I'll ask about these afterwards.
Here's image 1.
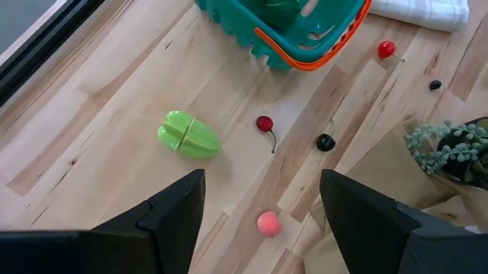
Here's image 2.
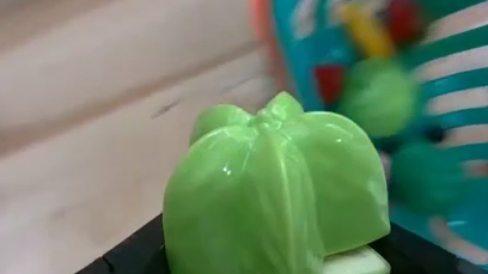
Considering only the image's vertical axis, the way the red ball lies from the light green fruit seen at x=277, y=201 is up.
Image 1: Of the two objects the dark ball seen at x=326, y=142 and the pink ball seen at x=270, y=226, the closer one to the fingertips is the pink ball.
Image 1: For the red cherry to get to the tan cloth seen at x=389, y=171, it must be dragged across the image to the right.
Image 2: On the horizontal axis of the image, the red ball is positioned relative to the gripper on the right.
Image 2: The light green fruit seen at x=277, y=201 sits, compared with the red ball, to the left in the photo.
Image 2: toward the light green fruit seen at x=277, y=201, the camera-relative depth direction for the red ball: closer
